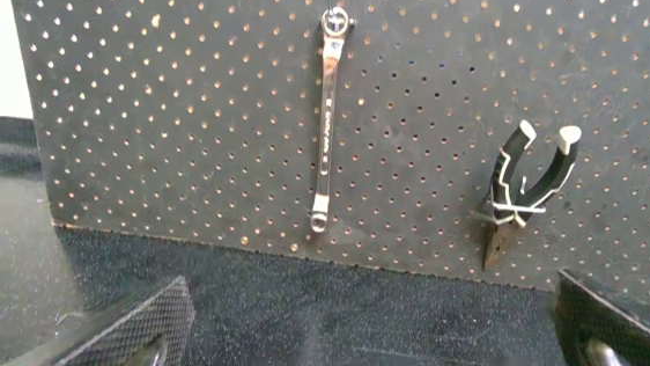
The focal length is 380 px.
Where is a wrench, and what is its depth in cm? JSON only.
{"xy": [338, 23], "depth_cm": 30.9}
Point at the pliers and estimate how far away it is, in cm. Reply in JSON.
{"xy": [517, 203], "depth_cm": 32.6}
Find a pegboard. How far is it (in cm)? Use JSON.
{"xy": [559, 37], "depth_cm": 30.3}
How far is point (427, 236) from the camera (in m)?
0.372
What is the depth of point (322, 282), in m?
0.364
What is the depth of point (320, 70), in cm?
32.7
